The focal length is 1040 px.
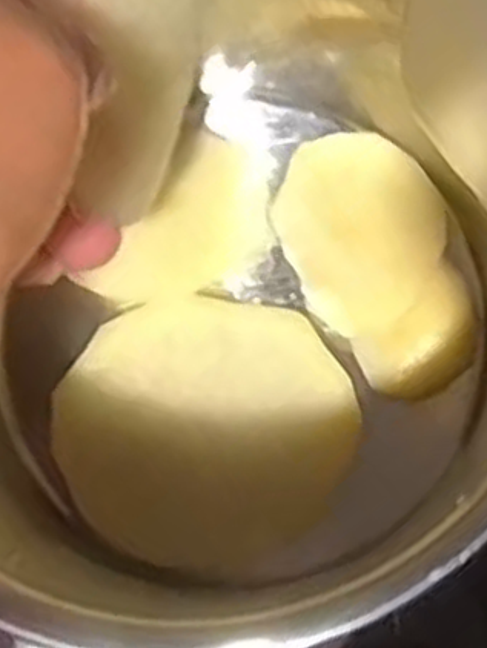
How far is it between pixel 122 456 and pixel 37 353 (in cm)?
4.2

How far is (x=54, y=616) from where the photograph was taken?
194 mm

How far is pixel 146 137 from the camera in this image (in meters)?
0.24

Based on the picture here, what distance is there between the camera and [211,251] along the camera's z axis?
30.6 cm

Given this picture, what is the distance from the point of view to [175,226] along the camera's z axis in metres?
0.31

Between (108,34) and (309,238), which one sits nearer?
(108,34)

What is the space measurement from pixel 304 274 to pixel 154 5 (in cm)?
10.1

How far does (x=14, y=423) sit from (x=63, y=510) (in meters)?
0.03

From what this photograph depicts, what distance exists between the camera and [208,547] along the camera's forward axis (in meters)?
0.28

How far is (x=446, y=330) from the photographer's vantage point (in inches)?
11.40

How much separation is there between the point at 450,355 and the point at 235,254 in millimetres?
69

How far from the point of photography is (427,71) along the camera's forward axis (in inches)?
6.84

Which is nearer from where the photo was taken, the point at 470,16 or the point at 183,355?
the point at 470,16

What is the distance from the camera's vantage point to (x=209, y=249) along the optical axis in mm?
306

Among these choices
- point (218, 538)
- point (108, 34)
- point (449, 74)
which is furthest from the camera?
point (218, 538)

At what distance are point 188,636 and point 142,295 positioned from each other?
12.6 cm

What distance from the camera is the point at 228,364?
0.979 feet

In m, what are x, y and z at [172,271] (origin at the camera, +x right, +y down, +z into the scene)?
(-0.020, -0.015, 0.303)

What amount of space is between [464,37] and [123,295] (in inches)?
5.97

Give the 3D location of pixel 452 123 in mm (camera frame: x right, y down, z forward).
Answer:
(36, -34, 174)

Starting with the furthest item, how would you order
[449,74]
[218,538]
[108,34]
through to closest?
[218,538] > [108,34] > [449,74]

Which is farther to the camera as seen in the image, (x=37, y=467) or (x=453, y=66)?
(x=37, y=467)

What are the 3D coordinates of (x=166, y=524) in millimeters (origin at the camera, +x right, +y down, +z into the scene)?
(-20, 53, 288)
